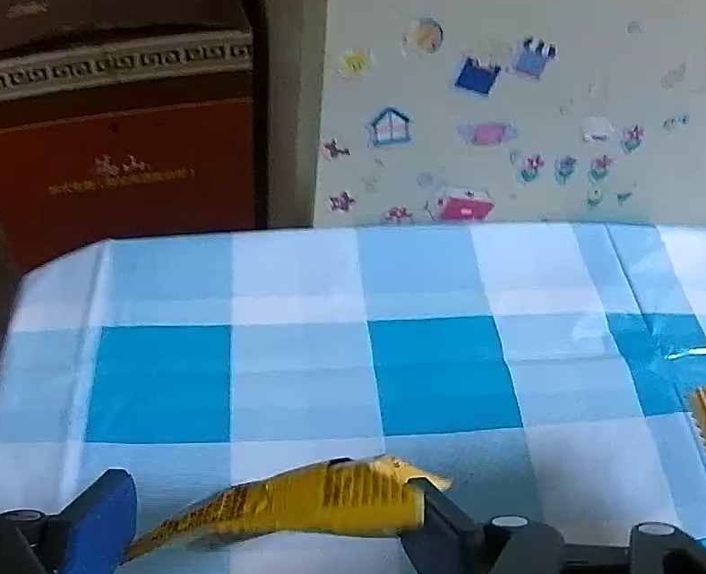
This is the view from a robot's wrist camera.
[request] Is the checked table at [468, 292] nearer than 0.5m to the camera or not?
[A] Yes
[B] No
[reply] [A]
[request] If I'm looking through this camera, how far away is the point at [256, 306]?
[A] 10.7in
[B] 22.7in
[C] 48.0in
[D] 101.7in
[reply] [A]
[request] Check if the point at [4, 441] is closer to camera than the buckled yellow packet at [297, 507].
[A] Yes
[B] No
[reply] [B]
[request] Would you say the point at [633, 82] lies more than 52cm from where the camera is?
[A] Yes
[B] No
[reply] [B]
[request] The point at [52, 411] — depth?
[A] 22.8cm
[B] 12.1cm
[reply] [A]
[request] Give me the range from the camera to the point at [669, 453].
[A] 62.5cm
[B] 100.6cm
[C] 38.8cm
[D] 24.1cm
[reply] [D]
